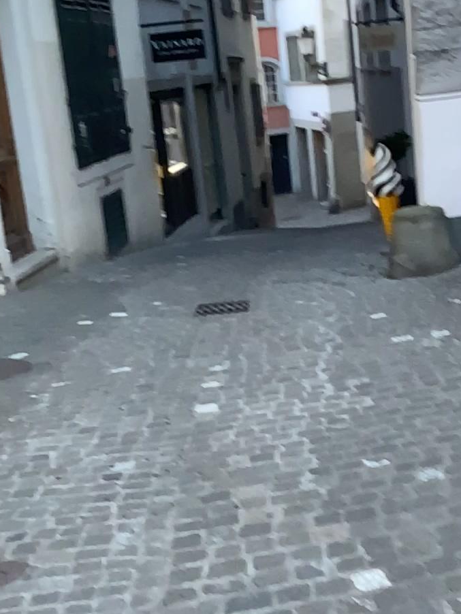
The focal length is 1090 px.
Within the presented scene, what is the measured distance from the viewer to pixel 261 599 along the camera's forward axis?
113 inches

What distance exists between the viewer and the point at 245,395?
4846 mm

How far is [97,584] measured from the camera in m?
3.10

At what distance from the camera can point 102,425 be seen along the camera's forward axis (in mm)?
4641

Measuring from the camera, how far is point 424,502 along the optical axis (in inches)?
130
